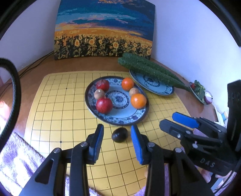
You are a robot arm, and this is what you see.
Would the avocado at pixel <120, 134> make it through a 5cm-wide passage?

yep

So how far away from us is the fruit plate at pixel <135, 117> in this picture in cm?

18.9

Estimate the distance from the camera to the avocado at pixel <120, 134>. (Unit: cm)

14.0

